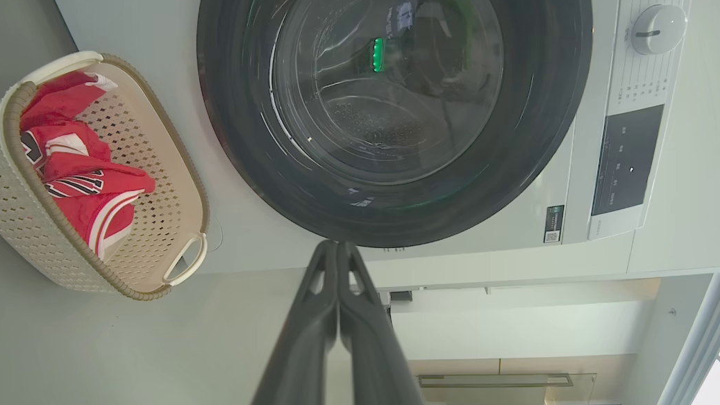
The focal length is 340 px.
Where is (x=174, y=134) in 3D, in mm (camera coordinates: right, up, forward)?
(-274, 102, 488)

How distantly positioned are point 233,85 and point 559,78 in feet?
1.366

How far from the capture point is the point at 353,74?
1.704 feet

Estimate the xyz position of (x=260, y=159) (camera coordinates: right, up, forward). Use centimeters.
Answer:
(-14.5, 6.3, 49.3)

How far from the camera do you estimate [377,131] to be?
54.1 cm

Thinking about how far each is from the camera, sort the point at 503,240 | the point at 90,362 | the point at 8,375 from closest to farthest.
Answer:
the point at 8,375
the point at 90,362
the point at 503,240

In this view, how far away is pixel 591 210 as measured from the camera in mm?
548

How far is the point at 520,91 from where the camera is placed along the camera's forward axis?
18.22 inches

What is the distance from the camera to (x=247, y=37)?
44.2 centimetres

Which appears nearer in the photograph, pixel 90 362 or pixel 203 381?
pixel 90 362

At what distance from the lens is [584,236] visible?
56.6cm

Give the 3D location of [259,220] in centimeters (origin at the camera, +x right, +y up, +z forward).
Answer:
(-17.4, -3.1, 58.3)

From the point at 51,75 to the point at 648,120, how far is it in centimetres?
71.7

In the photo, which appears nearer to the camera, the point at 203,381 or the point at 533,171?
the point at 533,171

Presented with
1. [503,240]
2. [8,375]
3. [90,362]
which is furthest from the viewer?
[503,240]

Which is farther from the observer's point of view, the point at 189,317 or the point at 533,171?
the point at 189,317

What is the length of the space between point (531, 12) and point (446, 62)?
0.374 ft

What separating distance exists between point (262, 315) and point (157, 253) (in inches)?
22.13

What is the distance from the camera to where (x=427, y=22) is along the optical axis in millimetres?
481

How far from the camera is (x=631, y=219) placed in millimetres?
557

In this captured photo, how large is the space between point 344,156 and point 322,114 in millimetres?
72

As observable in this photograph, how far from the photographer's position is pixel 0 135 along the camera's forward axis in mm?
267

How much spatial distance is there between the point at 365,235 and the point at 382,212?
0.044 meters
